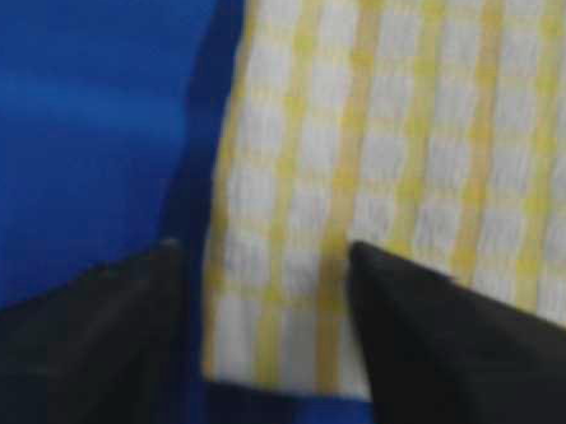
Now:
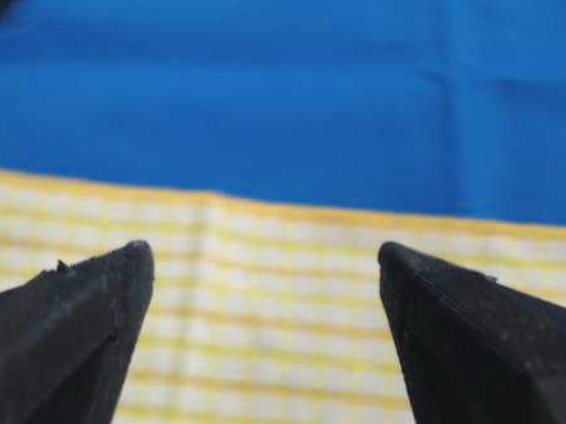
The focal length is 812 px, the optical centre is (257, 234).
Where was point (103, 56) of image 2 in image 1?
out of view
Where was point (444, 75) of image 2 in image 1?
out of view
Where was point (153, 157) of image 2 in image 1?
out of view
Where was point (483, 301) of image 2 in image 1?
on the gripper
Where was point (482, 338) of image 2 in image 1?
on the gripper
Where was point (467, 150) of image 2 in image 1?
out of view
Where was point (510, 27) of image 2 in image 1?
out of view
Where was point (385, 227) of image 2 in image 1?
out of view
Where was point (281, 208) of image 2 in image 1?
out of view
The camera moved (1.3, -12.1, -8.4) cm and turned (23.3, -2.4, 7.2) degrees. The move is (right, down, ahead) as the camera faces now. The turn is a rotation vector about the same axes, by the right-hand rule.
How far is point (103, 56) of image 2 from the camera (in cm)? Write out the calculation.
Same point in image 1: out of view, so can't triangulate
Estimated depth ~ 37.3 cm
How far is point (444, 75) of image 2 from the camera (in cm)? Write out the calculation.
Same point in image 1: out of view, so can't triangulate
Estimated depth ~ 37.1 cm
